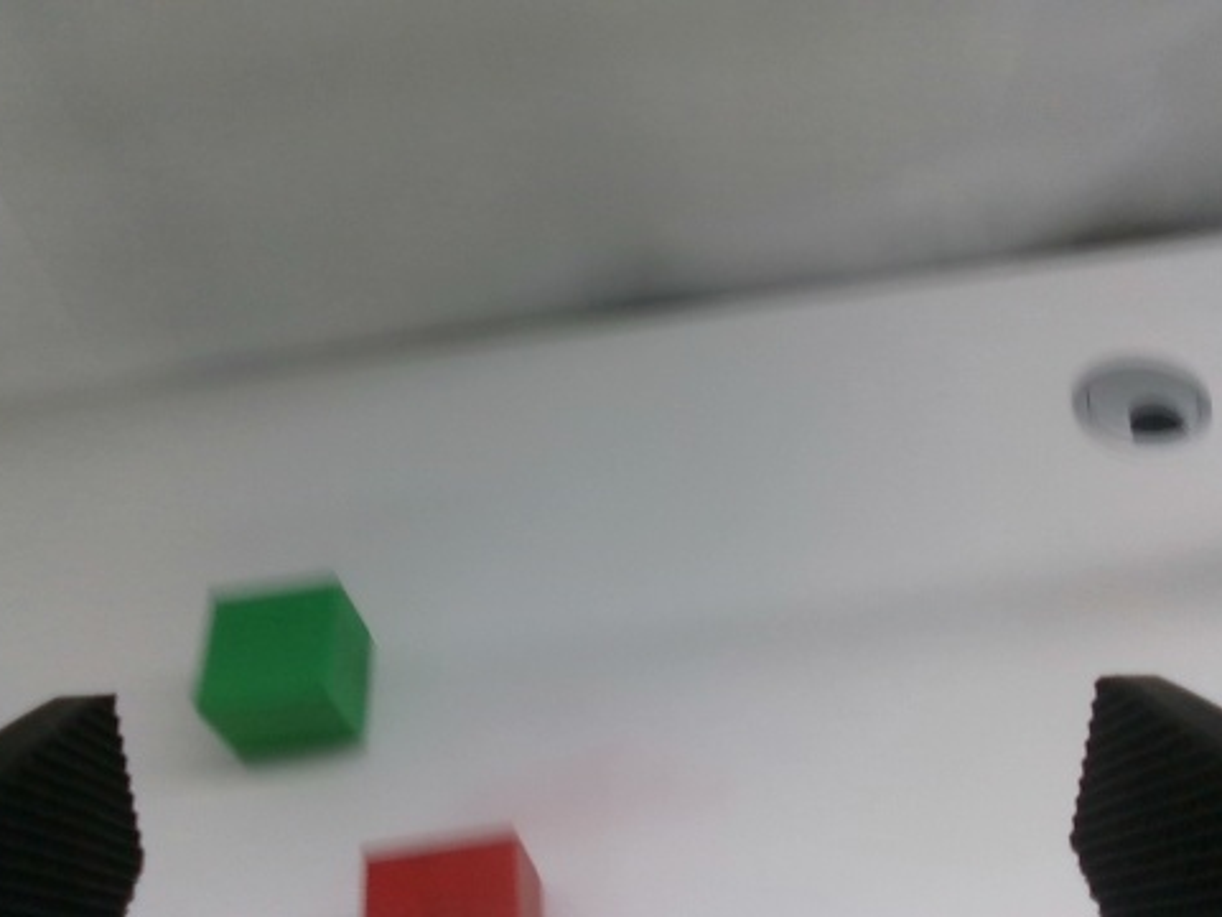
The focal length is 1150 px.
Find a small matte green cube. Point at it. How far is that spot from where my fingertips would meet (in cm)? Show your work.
Where the fingertips would meet: pixel (627, 775), depth ~ 11.9 cm
Small matte green cube: pixel (281, 699), depth ~ 43.5 cm
Ahead = object depth - fingertip depth = 43.5 - 11.9 = 31.6 cm
Right of the fingertips ~ -11.1 cm
Down from the fingertips ~ 5.6 cm
Distance = sqrt(ahead**2 + right**2 + down**2) = sqrt(31.6**2 + (-11.1)**2 + 5.6**2) = 34.0 cm
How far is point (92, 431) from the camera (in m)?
0.623
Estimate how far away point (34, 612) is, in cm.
54.7
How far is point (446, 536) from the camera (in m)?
0.535
